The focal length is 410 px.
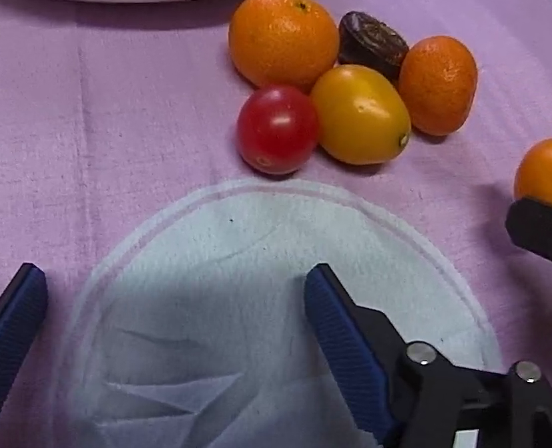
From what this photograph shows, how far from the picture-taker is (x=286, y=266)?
13.5cm

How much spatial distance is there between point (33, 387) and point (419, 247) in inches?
5.50

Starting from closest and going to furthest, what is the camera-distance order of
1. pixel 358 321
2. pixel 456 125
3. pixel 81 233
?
pixel 358 321 → pixel 81 233 → pixel 456 125

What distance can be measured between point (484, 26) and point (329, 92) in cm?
20.4

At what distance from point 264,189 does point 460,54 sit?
10.7 centimetres

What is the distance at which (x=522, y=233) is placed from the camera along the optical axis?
13.3cm

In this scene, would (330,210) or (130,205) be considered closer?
(130,205)

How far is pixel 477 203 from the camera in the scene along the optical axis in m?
0.17

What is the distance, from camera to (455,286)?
5.92 inches

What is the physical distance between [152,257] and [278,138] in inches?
2.17

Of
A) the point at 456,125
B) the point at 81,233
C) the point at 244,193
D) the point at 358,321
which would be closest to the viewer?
the point at 358,321

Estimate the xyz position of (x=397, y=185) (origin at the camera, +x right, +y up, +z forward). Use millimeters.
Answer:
(50, 14, 163)

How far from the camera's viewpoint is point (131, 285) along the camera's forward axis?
0.12 metres

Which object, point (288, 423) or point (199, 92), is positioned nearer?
point (288, 423)

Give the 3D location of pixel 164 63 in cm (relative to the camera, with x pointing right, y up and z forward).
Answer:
(-4.6, 6.8, 15.9)

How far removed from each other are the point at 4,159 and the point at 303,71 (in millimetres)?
116

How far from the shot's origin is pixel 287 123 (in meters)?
0.13

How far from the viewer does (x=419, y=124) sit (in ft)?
0.57

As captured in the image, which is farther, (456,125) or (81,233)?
(456,125)

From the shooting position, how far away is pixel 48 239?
0.378 feet

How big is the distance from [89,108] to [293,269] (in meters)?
0.10

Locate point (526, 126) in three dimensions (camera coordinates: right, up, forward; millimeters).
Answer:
(157, 51, 213)

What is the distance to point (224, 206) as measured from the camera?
0.452ft
